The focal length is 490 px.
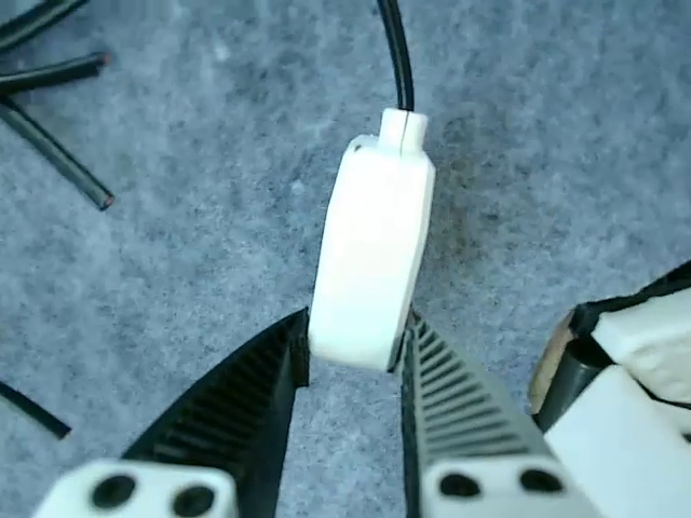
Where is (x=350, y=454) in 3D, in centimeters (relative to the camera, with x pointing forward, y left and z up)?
(18.5, -0.2, -7.4)

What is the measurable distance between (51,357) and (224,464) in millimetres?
109

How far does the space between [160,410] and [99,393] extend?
2.1 centimetres

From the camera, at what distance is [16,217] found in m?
0.14

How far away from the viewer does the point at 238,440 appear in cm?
8.8

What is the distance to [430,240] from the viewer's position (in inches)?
5.87

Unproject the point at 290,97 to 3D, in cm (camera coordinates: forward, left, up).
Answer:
(12.9, 1.4, 4.3)

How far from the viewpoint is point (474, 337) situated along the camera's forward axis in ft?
0.54

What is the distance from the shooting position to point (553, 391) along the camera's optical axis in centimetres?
17.0

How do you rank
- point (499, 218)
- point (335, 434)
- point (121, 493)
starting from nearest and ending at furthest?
point (121, 493) → point (499, 218) → point (335, 434)

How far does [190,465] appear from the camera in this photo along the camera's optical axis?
0.261ft

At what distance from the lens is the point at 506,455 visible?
0.266 feet

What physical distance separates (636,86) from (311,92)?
8.8 centimetres

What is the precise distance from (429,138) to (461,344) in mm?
72

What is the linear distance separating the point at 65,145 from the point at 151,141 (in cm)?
2.3

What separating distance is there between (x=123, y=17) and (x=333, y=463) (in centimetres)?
16.0

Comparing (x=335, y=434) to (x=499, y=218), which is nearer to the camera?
(x=499, y=218)

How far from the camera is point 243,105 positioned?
0.13m

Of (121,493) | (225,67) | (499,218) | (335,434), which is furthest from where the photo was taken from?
(335,434)

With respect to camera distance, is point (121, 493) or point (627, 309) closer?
point (121, 493)

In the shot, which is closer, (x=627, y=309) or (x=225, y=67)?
(x=225, y=67)

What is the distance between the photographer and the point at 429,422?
0.09 metres

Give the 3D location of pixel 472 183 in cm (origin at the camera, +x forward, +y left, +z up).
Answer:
(14.2, -3.7, 2.2)
